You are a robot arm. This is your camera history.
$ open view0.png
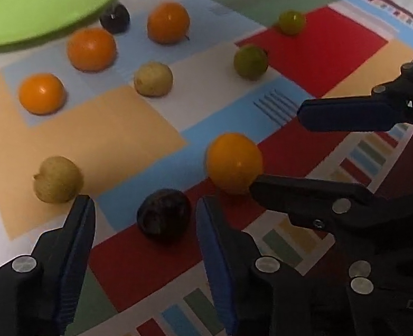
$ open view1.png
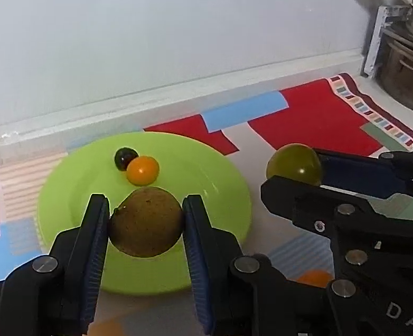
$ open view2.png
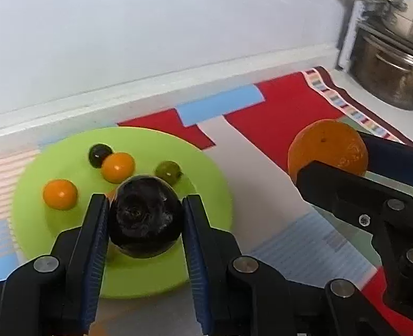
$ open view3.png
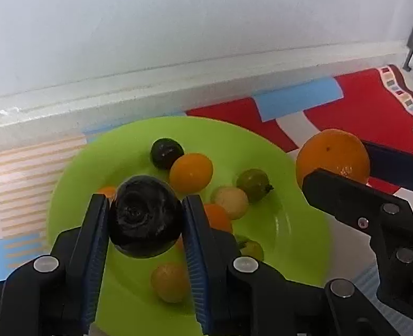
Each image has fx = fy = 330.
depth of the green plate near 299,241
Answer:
248 mm.
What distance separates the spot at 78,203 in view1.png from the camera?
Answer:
320 mm.
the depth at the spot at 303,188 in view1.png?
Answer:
133 mm.
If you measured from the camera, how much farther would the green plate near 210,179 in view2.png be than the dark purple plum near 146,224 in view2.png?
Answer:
239 mm.
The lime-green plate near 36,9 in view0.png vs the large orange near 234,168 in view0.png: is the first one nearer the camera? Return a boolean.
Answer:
False
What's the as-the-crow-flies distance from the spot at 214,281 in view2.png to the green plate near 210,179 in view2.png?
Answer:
266 mm.
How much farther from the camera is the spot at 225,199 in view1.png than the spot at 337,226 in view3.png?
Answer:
64 mm.
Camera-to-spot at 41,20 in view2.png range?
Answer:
271 mm.
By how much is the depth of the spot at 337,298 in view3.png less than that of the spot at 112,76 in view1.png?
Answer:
295 mm.
